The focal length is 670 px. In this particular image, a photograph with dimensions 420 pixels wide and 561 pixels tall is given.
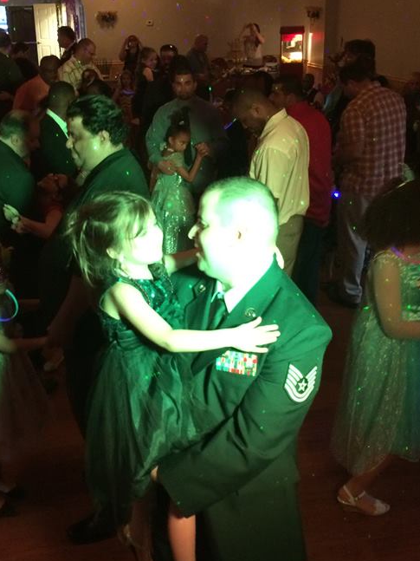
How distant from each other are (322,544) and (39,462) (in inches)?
49.3

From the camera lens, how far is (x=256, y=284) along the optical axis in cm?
142

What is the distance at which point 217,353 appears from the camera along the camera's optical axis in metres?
1.44

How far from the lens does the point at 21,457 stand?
2702mm

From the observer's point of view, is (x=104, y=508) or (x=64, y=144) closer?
(x=104, y=508)

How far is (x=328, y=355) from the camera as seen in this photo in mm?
3927

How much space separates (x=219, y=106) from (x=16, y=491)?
5.07 m

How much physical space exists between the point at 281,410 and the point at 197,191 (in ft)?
9.96

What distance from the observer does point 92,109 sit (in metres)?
2.32

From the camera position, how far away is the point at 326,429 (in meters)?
3.23

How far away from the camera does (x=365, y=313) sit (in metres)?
2.46

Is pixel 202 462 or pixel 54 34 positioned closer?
pixel 202 462

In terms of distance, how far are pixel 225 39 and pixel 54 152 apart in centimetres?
1052

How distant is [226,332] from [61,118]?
2702mm

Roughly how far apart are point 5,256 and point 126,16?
1125 centimetres

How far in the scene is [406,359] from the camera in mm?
2437

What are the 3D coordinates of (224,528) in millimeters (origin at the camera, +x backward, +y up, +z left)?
(-1515, -543, -31)

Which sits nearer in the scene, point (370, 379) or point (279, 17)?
point (370, 379)

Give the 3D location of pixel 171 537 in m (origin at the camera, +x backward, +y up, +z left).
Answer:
(-1.54, -0.57, 0.09)

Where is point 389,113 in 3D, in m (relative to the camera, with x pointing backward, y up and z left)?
(-4.20, 1.04, -1.12)

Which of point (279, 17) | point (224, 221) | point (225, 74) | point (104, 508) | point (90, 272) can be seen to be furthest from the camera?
point (279, 17)

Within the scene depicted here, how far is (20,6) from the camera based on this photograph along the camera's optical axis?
1357 cm

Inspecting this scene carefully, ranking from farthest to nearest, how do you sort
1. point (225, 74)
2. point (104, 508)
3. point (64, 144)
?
point (225, 74) → point (64, 144) → point (104, 508)
